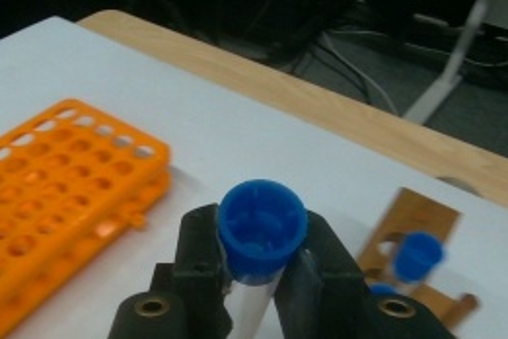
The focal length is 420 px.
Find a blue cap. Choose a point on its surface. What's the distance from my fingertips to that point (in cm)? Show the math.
Where the fingertips would meet: pixel (240, 244), depth ≈ 11.2 cm
Blue cap: pixel (263, 217), depth ≈ 9.0 cm
Forward = object depth - fingertip depth = 9.0 - 11.2 = -2.2 cm
Right of the fingertips ≈ 0.3 cm
Down from the fingertips ≈ -0.7 cm
Total distance = √(forward² + right² + down²) = √((-2.2)² + 0.3² + (-0.7)²) = 2.3 cm
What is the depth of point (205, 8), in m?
1.516
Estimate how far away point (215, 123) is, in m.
0.428
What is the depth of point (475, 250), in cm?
32.4
